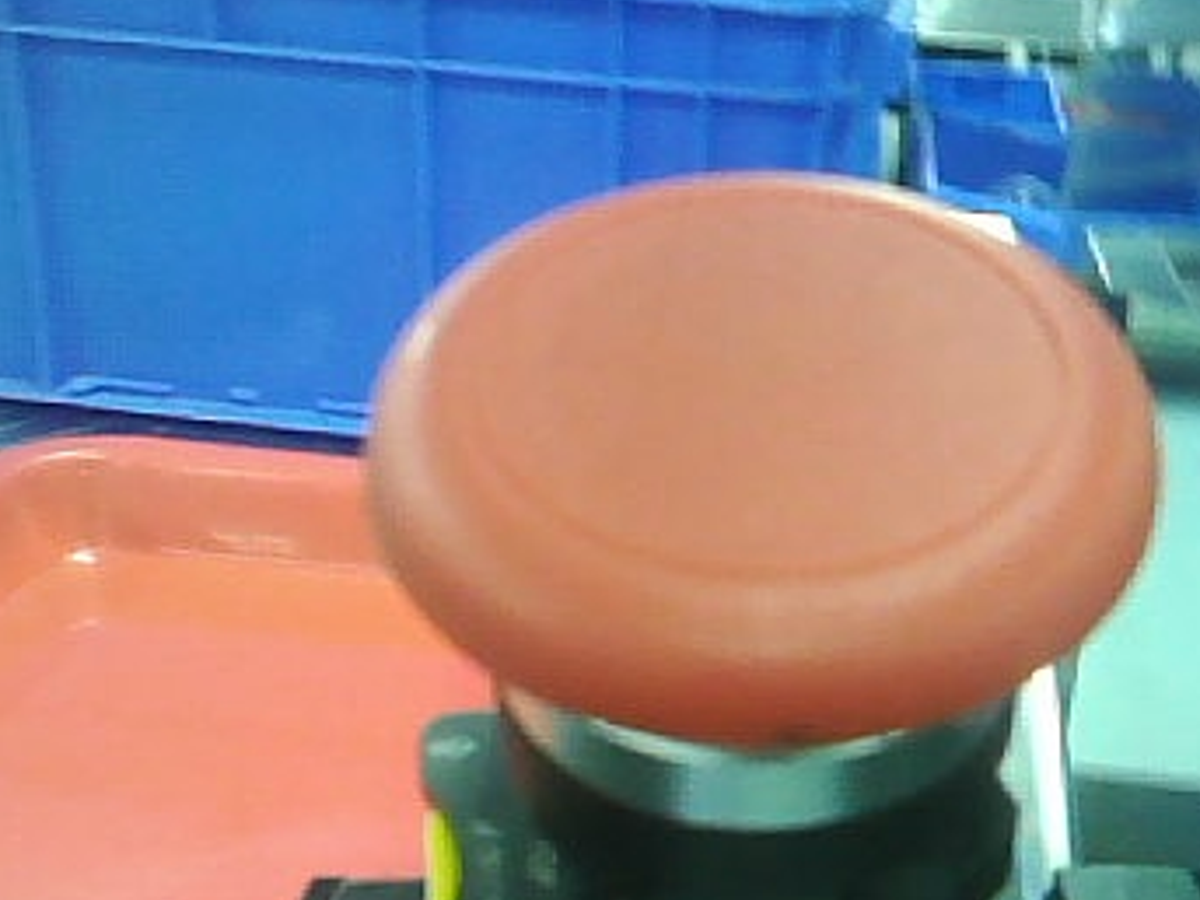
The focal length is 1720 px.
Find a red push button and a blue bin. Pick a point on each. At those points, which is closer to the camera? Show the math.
Red push button: pixel (750, 457), depth ~ 8.6 cm
Blue bin: pixel (159, 183), depth ~ 58.0 cm
Compare the depths: 8.6 < 58.0
Closer to the camera: red push button
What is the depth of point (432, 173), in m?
0.567
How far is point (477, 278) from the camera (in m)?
0.097
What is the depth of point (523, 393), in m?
0.089
